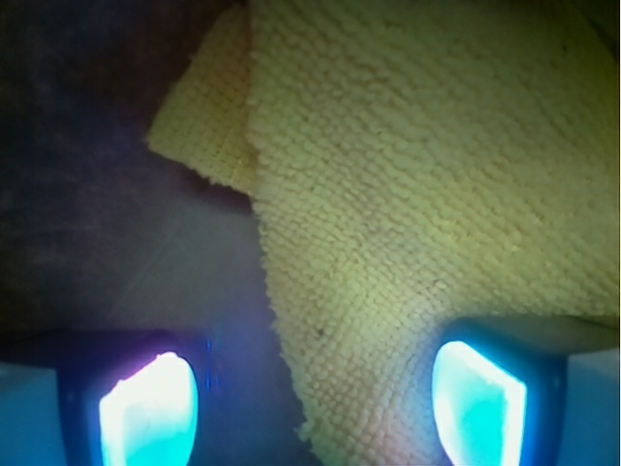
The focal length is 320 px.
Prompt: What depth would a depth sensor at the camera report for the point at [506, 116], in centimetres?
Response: 6.4

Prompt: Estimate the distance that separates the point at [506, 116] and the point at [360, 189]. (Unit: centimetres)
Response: 3.4

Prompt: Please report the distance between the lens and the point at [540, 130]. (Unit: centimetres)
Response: 6.4

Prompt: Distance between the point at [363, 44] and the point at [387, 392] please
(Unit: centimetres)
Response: 8.2

